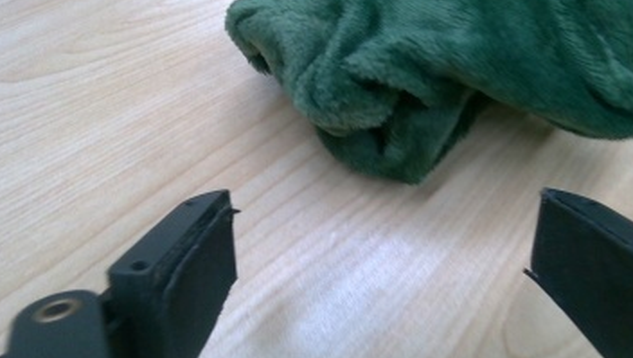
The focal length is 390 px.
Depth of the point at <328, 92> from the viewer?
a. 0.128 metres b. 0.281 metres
a
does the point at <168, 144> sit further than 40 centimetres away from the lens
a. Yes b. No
b
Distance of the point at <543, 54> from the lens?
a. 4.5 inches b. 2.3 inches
a
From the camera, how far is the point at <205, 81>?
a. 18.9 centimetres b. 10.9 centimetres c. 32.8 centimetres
a
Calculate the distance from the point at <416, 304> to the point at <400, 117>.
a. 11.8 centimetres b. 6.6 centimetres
b
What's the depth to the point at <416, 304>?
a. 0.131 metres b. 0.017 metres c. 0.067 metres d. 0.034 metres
a
